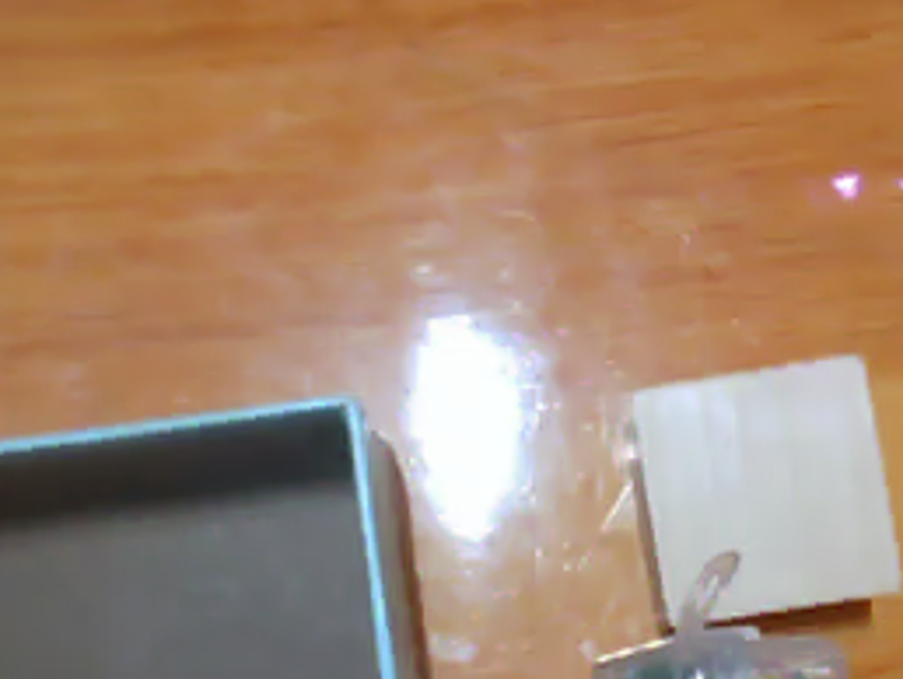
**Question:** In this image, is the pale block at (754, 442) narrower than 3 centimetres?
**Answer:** No.

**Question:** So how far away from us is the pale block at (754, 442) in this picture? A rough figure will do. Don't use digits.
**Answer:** Thirty-two centimetres.

